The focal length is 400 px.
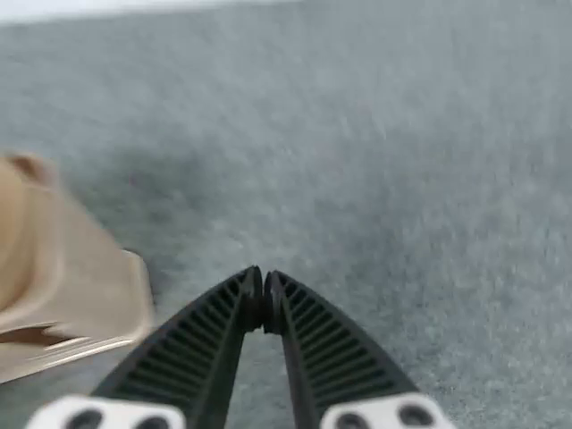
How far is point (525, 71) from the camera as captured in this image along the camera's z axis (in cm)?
37.3

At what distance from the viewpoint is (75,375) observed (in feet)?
0.94

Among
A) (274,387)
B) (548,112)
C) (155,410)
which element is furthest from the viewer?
(548,112)

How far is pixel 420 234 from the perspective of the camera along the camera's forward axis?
0.32m

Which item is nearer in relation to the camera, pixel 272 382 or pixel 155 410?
pixel 155 410

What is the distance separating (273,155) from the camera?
346mm

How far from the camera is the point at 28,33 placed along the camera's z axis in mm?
396

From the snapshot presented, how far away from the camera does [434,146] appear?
0.35 meters

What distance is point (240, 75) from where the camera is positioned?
374 millimetres

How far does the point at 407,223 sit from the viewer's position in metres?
0.32

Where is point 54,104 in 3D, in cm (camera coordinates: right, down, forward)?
(-20.3, -9.6, 36.5)

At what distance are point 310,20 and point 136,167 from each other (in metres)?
0.22

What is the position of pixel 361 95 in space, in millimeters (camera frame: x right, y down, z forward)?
(72, -104, 367)

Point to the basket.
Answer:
[63, 276]

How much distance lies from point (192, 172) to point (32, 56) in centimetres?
20.2

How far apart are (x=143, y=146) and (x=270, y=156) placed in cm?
11.0

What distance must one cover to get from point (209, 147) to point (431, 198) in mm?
190
